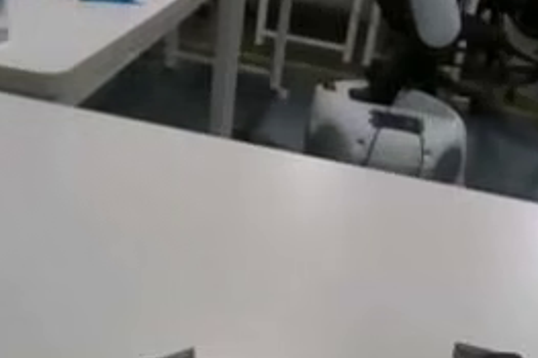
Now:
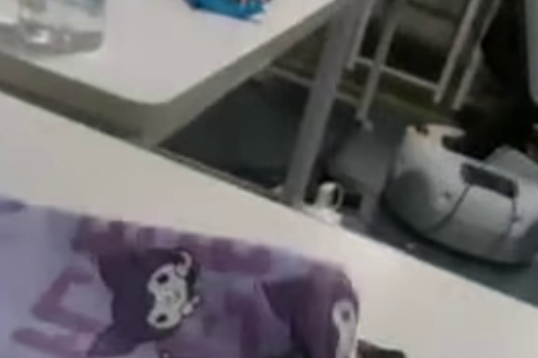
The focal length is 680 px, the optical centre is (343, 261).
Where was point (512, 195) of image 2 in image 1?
[419, 131]
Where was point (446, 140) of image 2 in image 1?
[353, 91]
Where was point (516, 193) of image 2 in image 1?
[423, 128]
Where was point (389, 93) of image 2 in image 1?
[298, 59]
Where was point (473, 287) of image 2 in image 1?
[310, 159]
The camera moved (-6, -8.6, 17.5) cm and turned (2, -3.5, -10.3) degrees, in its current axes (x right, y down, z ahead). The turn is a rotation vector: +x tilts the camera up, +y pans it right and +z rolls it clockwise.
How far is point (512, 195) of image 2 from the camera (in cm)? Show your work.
In image 1: (419, 131)
Lens distortion: small
With the camera's turn undone = (419, 131) rotated by (-2, 3.5, 10.3) degrees = (481, 174)
Parallax in x = 481 − 512 = -31 px
Pixels from centre = 481 − 343 = 138 px
Depth = (focal length × move right − pixels from centre × move ahead) ÷ parallax = (680 × (-6) − 138 × 17.5) ÷ (-31) = (-4080 − 2415) ÷ (-31) = -6495 ÷ (-31) = 209.5 cm
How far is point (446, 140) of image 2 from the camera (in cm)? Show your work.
In image 1: (353, 91)
Lens distortion: small
With the camera's turn undone = (353, 91) rotated by (-2, 3.5, 10.3) degrees = (422, 123)
Parallax in x = 422 − 446 = -24 px
Pixels from centre = 422 − 343 = 79 px
Depth = (focal length × move right − pixels from centre × move ahead) ÷ parallax = (680 × (-6) − 79 × 17.5) ÷ (-24) = (-4080 − 1382.5) ÷ (-24) = -5462.5 ÷ (-24) = 227.6 cm
